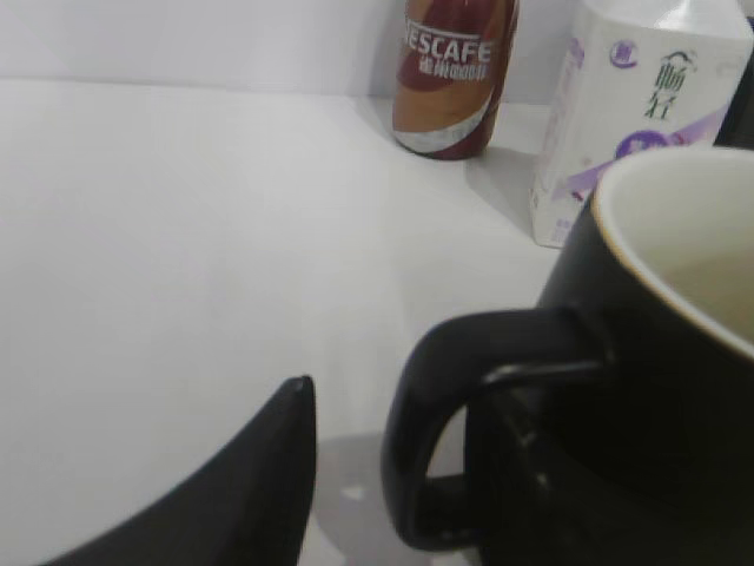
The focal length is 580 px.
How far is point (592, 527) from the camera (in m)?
0.07
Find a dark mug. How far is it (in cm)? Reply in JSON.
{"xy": [606, 395], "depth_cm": 9.2}
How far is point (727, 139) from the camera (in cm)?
28.0
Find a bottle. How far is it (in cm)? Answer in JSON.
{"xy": [456, 40], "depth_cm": 27.2}
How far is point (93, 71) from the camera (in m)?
0.34
